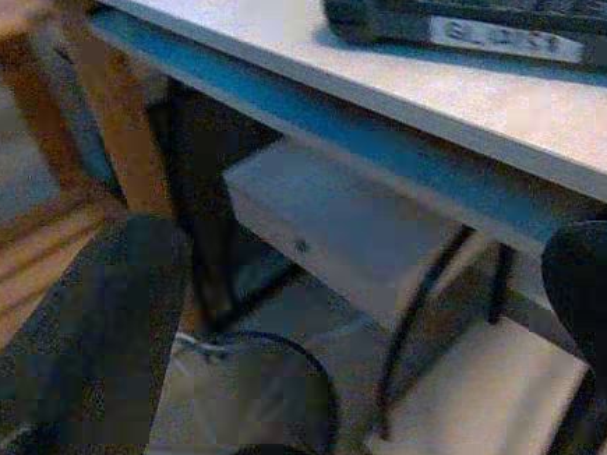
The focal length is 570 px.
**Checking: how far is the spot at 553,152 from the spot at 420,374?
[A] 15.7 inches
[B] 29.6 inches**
[B] 29.6 inches

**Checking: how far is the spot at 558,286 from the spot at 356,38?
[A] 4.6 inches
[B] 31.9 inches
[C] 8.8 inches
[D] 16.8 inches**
[C] 8.8 inches

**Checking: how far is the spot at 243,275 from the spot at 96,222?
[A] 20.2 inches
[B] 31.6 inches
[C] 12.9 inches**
[C] 12.9 inches

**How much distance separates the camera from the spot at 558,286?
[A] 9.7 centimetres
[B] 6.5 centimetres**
[A] 9.7 centimetres

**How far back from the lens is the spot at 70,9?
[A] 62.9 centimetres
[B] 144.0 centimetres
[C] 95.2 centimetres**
[A] 62.9 centimetres

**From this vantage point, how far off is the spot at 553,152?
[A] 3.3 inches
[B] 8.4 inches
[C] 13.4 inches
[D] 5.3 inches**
[B] 8.4 inches

